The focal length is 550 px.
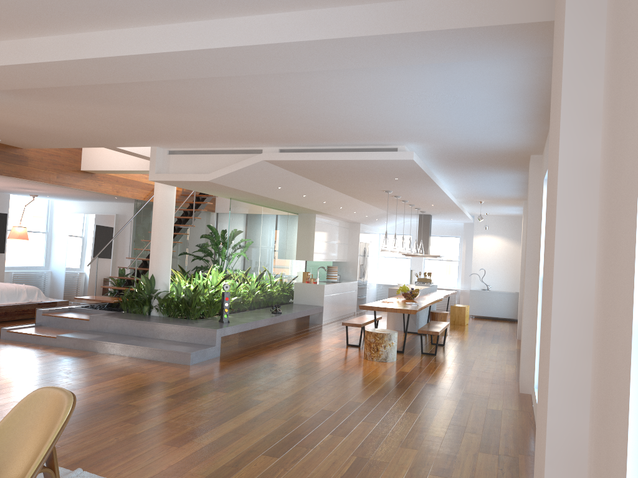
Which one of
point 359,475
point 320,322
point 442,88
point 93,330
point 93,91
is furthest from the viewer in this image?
point 320,322

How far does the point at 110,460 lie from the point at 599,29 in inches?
144

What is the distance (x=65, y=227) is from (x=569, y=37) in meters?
13.2

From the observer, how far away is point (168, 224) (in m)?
8.46

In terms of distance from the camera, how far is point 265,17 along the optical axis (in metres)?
3.16

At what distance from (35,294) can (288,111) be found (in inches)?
295

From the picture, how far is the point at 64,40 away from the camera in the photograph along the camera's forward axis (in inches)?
144

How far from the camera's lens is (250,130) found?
5.84m

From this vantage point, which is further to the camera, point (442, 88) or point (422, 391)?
point (422, 391)

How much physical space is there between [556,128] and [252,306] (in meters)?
8.18

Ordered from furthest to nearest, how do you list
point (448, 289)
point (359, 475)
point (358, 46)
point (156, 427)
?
point (448, 289)
point (156, 427)
point (359, 475)
point (358, 46)

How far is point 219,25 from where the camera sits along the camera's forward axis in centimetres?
326

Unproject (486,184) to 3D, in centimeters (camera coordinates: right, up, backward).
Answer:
(269, 88, -887)

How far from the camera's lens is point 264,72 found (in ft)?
12.0

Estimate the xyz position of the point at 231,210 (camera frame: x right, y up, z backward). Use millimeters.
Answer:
(-1414, 468, -8924)

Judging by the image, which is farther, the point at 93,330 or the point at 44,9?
the point at 93,330

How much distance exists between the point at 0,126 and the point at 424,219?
925 cm

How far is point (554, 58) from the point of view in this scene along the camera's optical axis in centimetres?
240

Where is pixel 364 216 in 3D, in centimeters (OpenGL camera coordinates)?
(105, 52, -1290)

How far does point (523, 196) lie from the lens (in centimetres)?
1022

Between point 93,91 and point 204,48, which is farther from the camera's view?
point 93,91

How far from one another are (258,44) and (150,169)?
4.37 m

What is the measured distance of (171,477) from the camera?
3.45 metres
